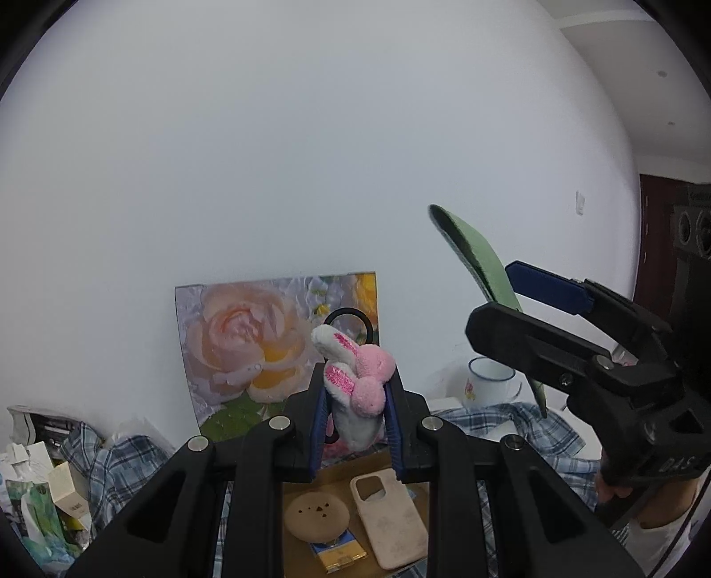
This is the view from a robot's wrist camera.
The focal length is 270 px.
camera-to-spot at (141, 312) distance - 305 mm
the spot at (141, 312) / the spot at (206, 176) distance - 214 mm
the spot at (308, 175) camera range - 366 mm
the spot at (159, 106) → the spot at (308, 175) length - 267 mm
